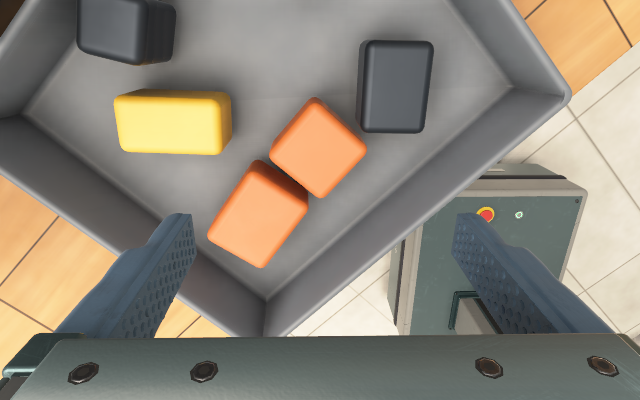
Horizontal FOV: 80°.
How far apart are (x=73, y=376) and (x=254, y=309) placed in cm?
38.7

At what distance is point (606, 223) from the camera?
4.291 feet

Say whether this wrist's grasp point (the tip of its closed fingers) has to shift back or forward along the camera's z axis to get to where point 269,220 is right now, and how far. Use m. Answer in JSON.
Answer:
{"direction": "forward", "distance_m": 0.210}

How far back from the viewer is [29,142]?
35.3 cm

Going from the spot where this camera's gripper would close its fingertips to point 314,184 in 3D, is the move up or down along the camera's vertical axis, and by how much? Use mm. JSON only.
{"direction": "up", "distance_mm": 29}

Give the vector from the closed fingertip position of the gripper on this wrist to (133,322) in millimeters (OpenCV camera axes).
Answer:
(-53, 19, -59)

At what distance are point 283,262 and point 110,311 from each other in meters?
0.353

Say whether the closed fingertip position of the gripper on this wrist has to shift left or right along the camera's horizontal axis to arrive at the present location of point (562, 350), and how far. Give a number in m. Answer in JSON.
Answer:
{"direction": "right", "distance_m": 0.044}

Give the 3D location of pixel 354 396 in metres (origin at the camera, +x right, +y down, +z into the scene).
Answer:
(0.006, 0.032, 0.062)

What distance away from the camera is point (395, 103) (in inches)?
13.16

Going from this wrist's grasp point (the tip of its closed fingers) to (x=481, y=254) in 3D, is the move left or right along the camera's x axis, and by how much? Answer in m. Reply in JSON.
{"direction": "right", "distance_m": 0.056}

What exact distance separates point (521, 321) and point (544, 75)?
0.878 ft

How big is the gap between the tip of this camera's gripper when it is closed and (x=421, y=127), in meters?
0.217

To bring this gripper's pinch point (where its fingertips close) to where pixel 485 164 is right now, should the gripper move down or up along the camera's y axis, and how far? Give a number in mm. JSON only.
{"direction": "up", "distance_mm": 45}

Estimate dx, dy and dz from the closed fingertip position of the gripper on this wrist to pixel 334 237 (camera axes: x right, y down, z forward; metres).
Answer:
(0.014, 0.029, 0.276)

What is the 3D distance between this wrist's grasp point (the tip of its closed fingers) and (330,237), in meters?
0.278

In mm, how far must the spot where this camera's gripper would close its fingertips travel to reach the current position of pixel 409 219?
207

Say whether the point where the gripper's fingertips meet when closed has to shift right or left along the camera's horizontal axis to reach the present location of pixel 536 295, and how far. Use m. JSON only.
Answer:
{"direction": "right", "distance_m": 0.060}

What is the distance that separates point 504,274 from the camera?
0.121m

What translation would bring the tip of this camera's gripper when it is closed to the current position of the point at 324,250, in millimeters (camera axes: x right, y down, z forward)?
(3, 44, 280)
